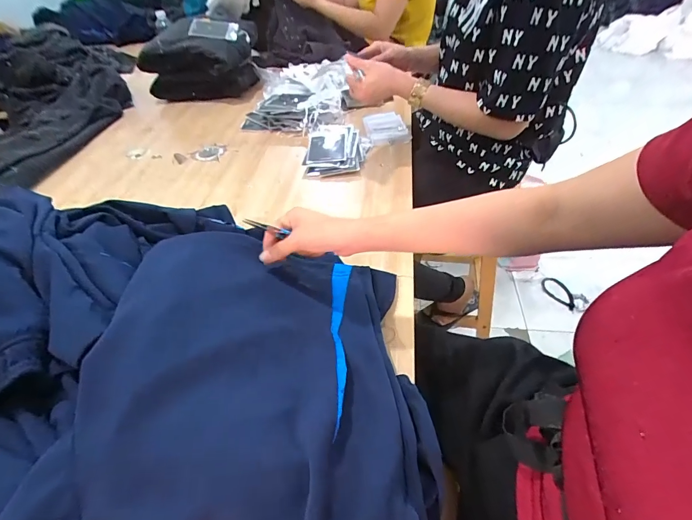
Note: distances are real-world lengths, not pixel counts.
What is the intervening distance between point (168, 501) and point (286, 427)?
0.306ft

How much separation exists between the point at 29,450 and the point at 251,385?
18.6 centimetres

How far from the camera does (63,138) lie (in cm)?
96.8

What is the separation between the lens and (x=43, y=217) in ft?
1.47

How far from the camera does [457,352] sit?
0.53m

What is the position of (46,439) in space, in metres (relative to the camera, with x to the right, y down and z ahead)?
(-0.256, 0.154, 0.306)

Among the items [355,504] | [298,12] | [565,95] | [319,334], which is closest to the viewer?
[355,504]

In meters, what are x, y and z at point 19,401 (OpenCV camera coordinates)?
(-0.303, 0.131, 0.332)

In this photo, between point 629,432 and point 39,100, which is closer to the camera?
point 629,432

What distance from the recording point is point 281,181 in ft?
2.56

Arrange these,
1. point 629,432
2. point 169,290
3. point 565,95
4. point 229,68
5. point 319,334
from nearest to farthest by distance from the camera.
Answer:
point 629,432, point 169,290, point 319,334, point 565,95, point 229,68

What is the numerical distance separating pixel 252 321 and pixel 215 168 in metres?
0.59

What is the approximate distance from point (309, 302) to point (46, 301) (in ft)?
0.91

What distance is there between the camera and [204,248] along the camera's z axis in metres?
0.42

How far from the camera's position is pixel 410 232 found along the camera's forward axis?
422 mm

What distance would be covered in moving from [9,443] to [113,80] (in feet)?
3.94

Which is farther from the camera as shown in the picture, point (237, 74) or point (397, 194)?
point (237, 74)

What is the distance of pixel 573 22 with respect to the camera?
52.0 centimetres

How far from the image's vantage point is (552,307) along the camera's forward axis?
1407 mm

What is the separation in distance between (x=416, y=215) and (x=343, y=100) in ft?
2.33

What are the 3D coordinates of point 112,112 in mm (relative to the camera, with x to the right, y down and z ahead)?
(-714, -449, 1091)

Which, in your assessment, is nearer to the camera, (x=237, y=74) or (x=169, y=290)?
(x=169, y=290)

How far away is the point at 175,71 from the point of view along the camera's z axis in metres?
1.08
